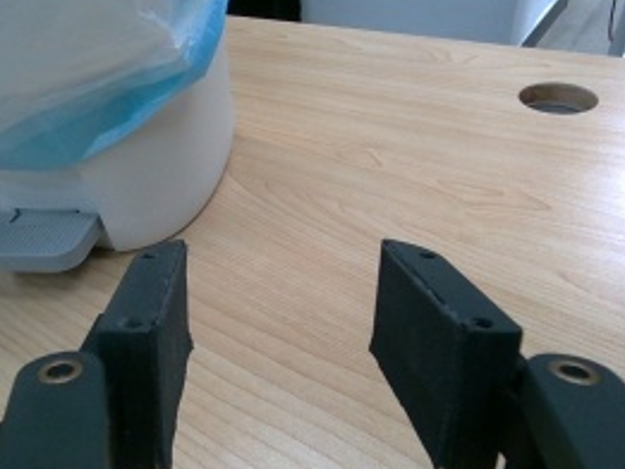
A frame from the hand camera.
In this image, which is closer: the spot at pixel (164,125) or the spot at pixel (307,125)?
spot at pixel (164,125)

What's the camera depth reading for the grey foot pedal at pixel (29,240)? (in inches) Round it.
10

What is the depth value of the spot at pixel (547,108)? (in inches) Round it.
16

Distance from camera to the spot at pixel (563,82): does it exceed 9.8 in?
Yes

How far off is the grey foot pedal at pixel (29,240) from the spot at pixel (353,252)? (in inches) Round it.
7

